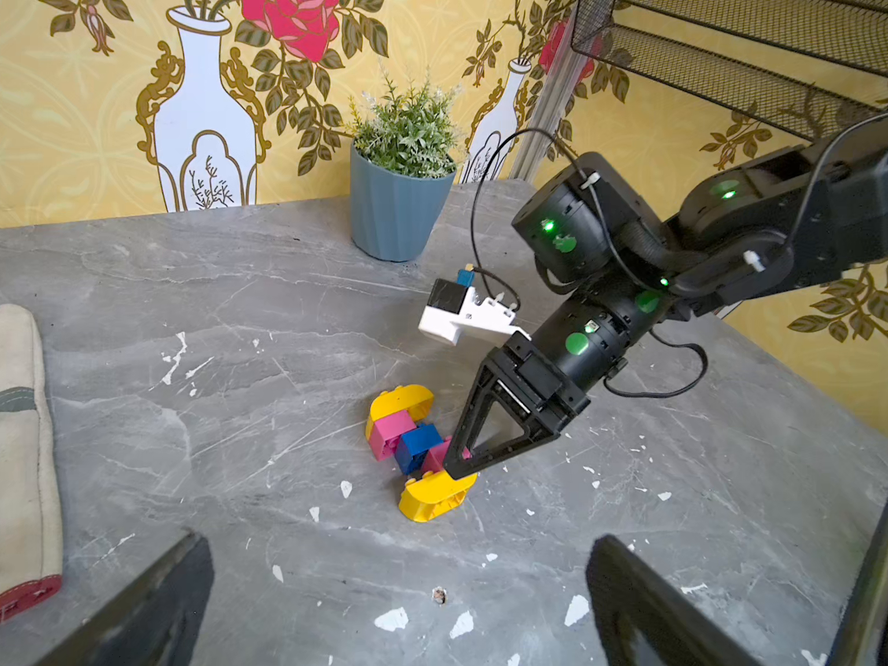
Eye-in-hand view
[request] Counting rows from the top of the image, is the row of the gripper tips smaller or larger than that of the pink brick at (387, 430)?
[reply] Larger
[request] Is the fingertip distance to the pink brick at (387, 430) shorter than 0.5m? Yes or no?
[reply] Yes
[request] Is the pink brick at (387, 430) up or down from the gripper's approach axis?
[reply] Down
